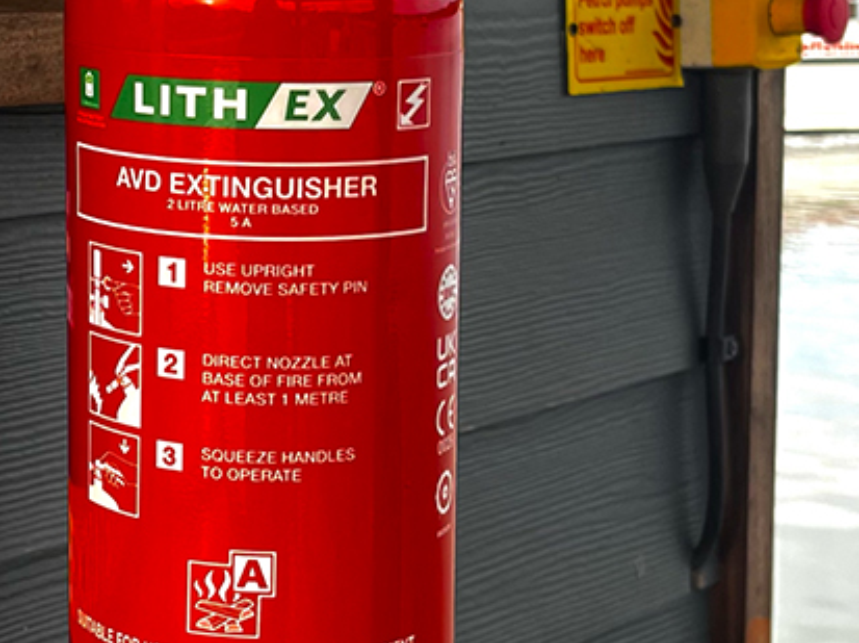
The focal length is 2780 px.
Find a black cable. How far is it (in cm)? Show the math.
Location: (718, 288)
Edge pixels: (706, 587), (731, 67)
Apparent span = √((731 − 706)² + (587 − 67)²) = 521 px
True span ≈ 27.1 cm
Depth = focal length × true span ÷ apparent span = 2780 × 27.1 ÷ 521 = 144.6 cm
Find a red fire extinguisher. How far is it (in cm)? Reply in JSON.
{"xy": [267, 348], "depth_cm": 75.7}
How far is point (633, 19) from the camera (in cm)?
139.7
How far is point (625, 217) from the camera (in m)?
1.41
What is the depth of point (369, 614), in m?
0.77
